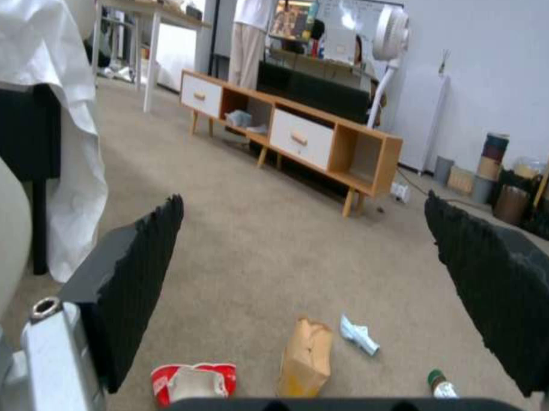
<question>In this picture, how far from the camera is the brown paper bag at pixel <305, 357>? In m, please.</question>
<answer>0.61 metres</answer>
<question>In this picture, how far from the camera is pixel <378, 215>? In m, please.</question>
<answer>1.89 metres</answer>
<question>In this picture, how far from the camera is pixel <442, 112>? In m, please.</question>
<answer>4.04 metres</answer>
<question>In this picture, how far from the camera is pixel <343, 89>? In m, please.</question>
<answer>2.00 metres</answer>
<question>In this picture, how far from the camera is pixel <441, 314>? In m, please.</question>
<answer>1.05 metres</answer>
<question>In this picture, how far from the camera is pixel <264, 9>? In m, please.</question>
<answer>2.72 metres</answer>
